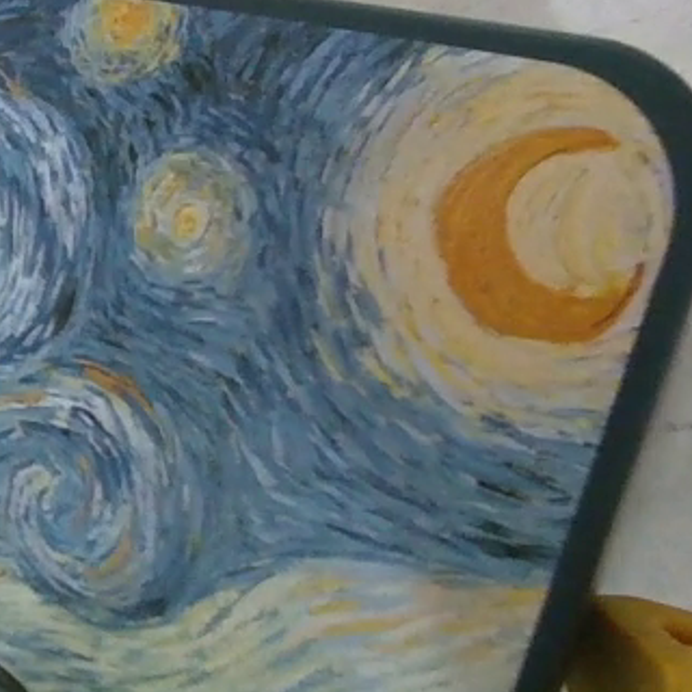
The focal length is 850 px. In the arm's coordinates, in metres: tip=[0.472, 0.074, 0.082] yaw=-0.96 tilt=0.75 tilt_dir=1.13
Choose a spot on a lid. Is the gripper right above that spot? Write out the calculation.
Lid: pixel (145, 303)
Going straight down, the gripper lands at: (278, 647)
Offset right in the image: about -0.011 m
Offset up in the image: about 0.038 m
Image right, in the arm's axes = (cos(yaw), sin(yaw)) = (cos(-0.96), sin(-0.96)) = (0.574, -0.819)
Image up, in the arm's axes = (-sin(yaw), cos(yaw)) = (0.819, 0.574)
Move = offset right * image right + offset up * image up = -0.011 * (0.574, -0.819) + 0.038 * (0.819, 0.574) = (0.025, 0.031) m
Target = tip + move = (0.472, 0.074) + (0.025, 0.031) = (0.497, 0.105) m
Distance to move = sqrt(0.025^2 + 0.031^2) = 0.040 m
Lined up (within 0.02 m)? 0.040 >= 0.02, so no
